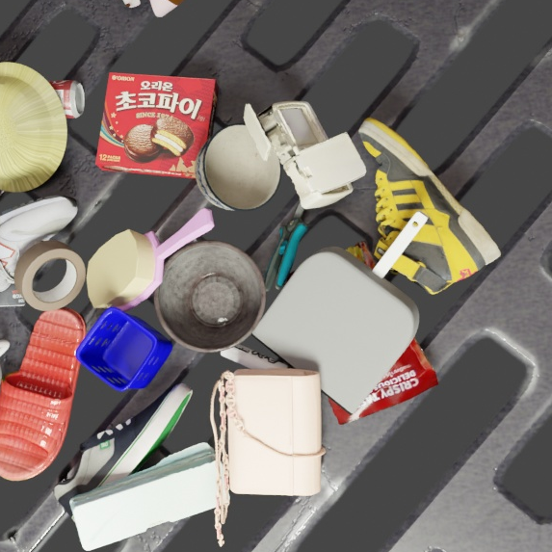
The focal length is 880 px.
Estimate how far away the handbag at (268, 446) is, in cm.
106.3
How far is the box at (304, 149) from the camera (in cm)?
111.1
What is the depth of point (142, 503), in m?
1.08
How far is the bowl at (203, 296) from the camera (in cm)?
117.0
